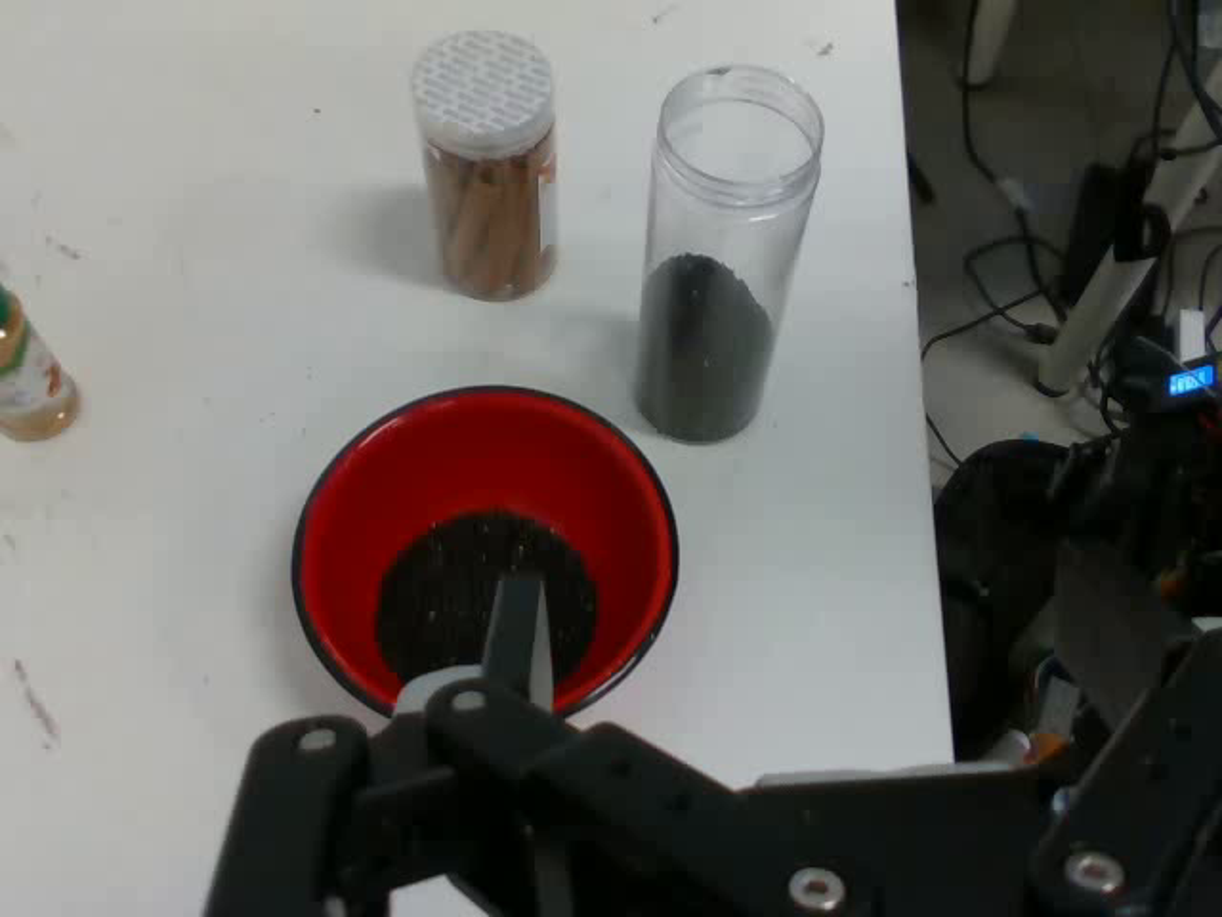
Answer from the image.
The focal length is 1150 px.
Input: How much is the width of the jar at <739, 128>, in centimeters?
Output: 6.1 cm.
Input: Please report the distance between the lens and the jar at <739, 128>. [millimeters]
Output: 428 mm.
